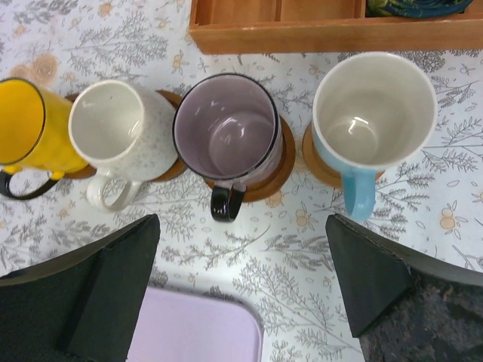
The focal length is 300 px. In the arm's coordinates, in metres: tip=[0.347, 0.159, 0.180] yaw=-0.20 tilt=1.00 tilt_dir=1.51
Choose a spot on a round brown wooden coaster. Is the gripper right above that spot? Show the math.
Round brown wooden coaster: at (326, 173)
Spot straight below the gripper: (279, 219)
Error right in the image ~ 0.050 m
Error up in the image ~ 0.048 m
Image right, in the arm's axes = (cos(yaw), sin(yaw)) = (cos(-0.20), sin(-0.20)) = (0.980, -0.199)
Image up, in the arm's axes = (-sin(yaw), cos(yaw)) = (0.199, 0.980)
Move = error right * image right + error up * image up = 0.050 * (0.980, -0.199) + 0.048 * (0.199, 0.980) = (0.059, 0.037) m
Target = tip + move = (0.347, 0.159) + (0.059, 0.037) = (0.406, 0.196) m
Distance to move = sqrt(0.059**2 + 0.037**2) = 0.070 m
Lined up (within 0.02 m)? 0.070 >= 0.02, so no
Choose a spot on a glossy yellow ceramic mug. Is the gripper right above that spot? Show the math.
Glossy yellow ceramic mug: at (34, 113)
Spot straight below the gripper: (279, 219)
Error right in the image ~ -0.274 m
Error up in the image ~ 0.122 m
Image right, in the arm's axes = (cos(yaw), sin(yaw)) = (cos(-0.20), sin(-0.20)) = (0.980, -0.199)
Image up, in the arm's axes = (-sin(yaw), cos(yaw)) = (0.199, 0.980)
Move = error right * image right + error up * image up = -0.274 * (0.980, -0.199) + 0.122 * (0.199, 0.980) = (-0.244, 0.174) m
Target = tip + move = (0.347, 0.159) + (-0.244, 0.174) = (0.103, 0.333) m
Distance to move = sqrt((-0.244)**2 + 0.174**2) = 0.300 m
Lined up (within 0.02 m)? 0.300 >= 0.02, so no
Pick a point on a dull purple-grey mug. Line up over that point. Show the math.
Dull purple-grey mug: at (227, 127)
Spot straight below the gripper: (279, 219)
Error right in the image ~ -0.053 m
Error up in the image ~ 0.100 m
Image right, in the arm's axes = (cos(yaw), sin(yaw)) = (cos(-0.20), sin(-0.20)) = (0.980, -0.199)
Image up, in the arm's axes = (-sin(yaw), cos(yaw)) = (0.199, 0.980)
Move = error right * image right + error up * image up = -0.053 * (0.980, -0.199) + 0.100 * (0.199, 0.980) = (-0.032, 0.109) m
Target = tip + move = (0.347, 0.159) + (-0.032, 0.109) = (0.315, 0.268) m
Distance to move = sqrt((-0.032)**2 + 0.109**2) = 0.114 m
Lined up to begin with (within 0.02 m)? 0.114 >= 0.02, so no
